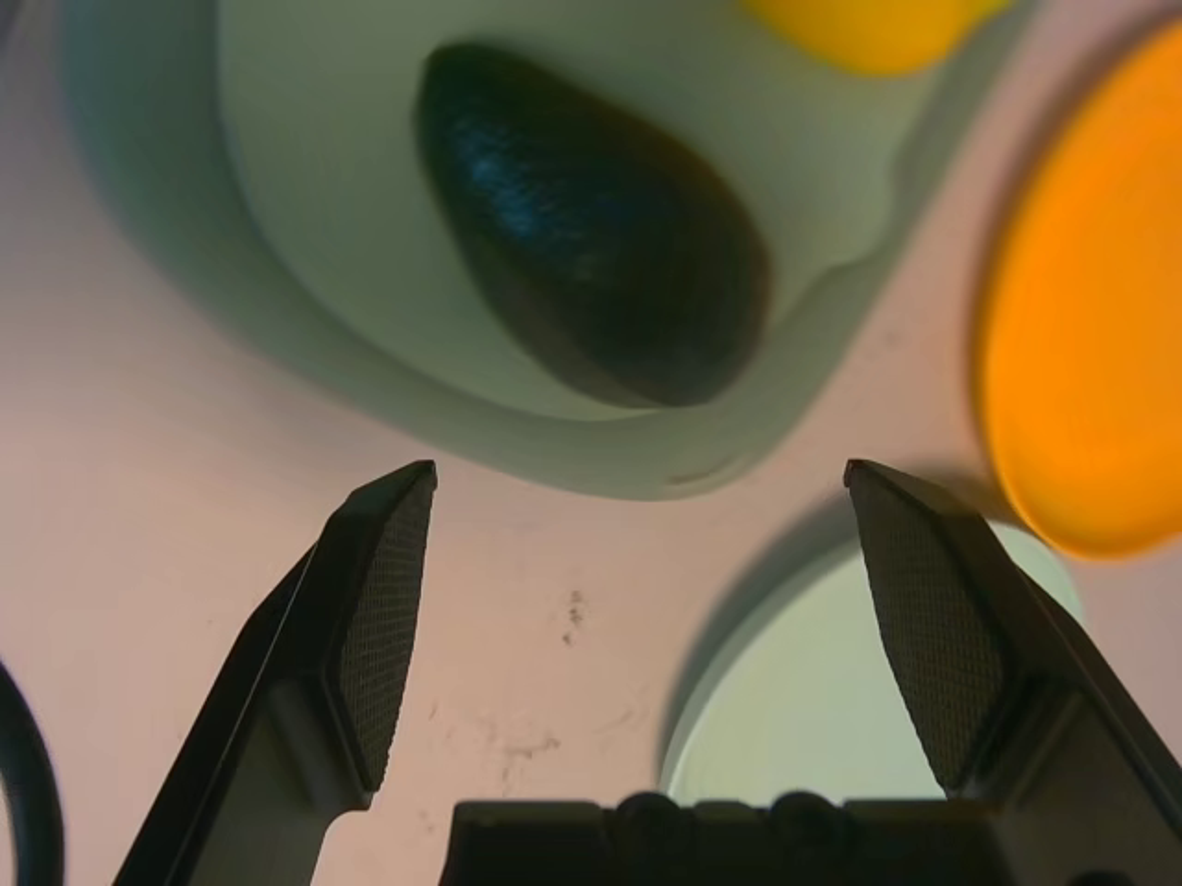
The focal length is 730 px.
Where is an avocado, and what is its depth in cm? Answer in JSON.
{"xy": [591, 224], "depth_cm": 18.2}
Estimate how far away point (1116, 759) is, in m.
0.07
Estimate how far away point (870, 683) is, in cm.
27.8
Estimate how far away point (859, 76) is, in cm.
20.8
